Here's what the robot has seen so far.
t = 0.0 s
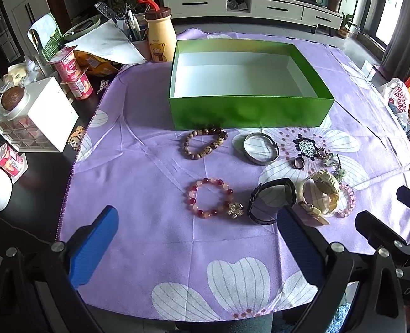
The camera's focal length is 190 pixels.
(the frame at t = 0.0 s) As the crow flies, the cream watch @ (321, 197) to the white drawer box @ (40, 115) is 18.9 inches.
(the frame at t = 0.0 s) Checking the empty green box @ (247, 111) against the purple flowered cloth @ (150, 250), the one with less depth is the purple flowered cloth.
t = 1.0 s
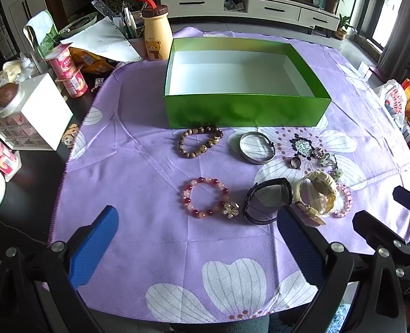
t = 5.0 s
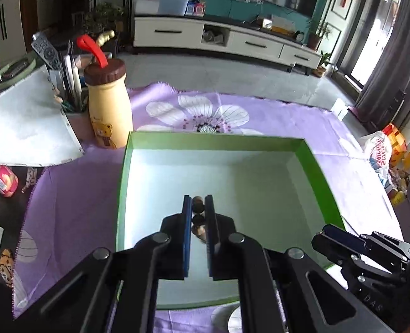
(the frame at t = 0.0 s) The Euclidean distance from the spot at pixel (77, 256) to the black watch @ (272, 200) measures 9.7 inches.
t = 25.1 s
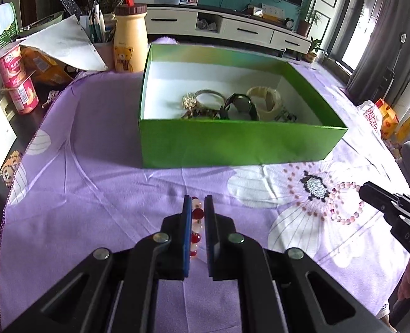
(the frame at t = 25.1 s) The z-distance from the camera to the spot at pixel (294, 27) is 68.9 inches.
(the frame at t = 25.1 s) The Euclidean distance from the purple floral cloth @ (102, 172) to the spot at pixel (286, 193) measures 8.8 inches.
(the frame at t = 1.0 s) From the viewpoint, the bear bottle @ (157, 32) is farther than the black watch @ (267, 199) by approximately 3.9 inches.
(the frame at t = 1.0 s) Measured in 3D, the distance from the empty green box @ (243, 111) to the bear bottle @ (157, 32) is 11.4 inches.
